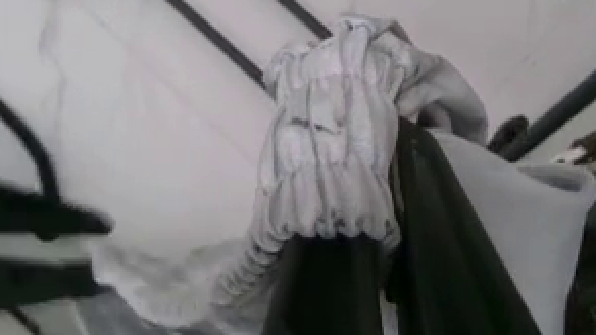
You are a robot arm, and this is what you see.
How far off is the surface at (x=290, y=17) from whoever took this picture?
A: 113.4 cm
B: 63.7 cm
A
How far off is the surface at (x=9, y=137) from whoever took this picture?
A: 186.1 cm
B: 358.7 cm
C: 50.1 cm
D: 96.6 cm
D
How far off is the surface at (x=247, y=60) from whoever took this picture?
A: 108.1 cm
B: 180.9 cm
A
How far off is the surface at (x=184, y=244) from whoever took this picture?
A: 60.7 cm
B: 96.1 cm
B
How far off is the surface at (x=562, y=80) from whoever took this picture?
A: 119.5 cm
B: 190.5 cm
A
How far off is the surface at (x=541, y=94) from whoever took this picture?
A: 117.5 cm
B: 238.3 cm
A
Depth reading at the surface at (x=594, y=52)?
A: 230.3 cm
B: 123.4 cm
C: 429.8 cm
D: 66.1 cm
B
